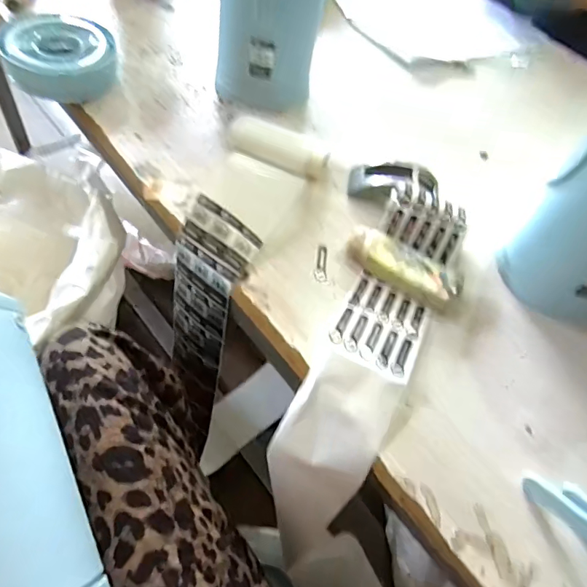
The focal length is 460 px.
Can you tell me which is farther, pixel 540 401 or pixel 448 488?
pixel 540 401

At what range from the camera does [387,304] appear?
0.553 m

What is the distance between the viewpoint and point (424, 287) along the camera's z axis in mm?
549

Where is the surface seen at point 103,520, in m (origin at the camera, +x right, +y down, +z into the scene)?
(-0.178, 0.213, 0.434)

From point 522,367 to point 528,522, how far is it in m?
0.169

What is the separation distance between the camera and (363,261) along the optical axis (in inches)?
22.49

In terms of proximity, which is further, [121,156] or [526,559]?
[121,156]

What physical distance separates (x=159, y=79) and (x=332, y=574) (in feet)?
2.720

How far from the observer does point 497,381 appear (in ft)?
1.711

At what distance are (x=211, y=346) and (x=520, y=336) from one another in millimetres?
387

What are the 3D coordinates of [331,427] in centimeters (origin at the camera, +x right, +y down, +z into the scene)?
(3.8, 13.6, 47.0)

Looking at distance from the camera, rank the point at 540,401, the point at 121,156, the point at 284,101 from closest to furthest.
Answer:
the point at 540,401 < the point at 121,156 < the point at 284,101

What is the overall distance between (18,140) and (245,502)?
1.062m

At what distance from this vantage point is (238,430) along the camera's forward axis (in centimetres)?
86.7

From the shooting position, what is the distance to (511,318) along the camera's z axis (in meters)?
0.568

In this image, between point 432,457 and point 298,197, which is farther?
point 298,197

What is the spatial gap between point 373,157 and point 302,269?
0.245m

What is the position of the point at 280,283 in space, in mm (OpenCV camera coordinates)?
(-15, -12, 546)

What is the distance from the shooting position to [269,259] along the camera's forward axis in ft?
1.841

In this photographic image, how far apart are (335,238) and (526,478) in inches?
13.39

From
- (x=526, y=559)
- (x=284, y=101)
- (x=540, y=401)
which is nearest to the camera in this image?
(x=526, y=559)

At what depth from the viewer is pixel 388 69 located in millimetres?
837

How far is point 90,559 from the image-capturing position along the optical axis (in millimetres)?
406
